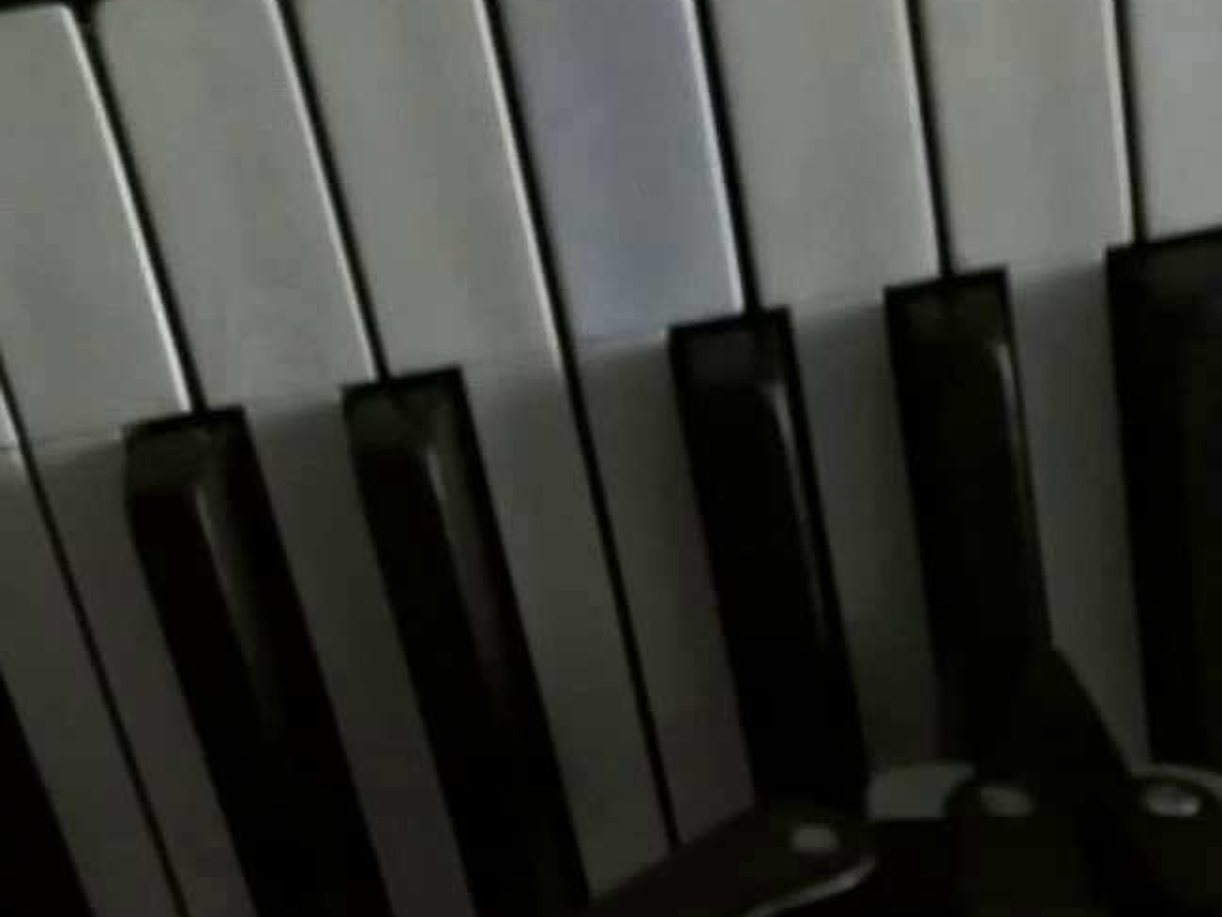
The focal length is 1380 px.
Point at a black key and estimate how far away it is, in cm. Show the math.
Location: (408, 417)
Edge pixels: (411, 675), (526, 647)
Apparent size = sqrt((526 - 411)**2 + (675 - 647)**2) = 118 px
True size ~ 1.5 cm
Distance from the camera = focal length * true size / apparent size = 1380 * 1.5 / 118 = 17.5 cm
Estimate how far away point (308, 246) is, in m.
0.167
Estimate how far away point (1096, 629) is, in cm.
18.2
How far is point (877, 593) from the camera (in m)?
0.180
